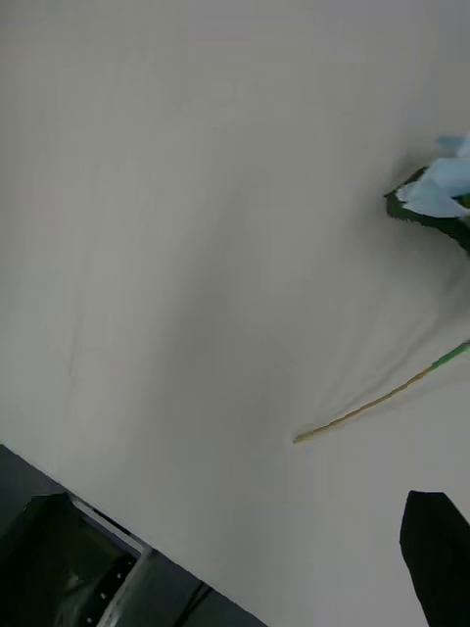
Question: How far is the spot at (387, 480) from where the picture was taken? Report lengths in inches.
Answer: Roughly 11.3 inches

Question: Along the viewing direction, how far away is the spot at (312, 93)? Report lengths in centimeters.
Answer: Roughly 25.7 centimeters

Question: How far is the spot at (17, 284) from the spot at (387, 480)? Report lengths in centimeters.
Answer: Roughly 40.6 centimeters

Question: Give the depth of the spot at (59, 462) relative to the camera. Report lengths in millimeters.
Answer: Roughly 448 millimeters

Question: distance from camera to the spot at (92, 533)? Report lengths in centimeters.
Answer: Roughly 67.9 centimeters

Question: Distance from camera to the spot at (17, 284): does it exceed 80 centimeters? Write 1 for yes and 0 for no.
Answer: 0

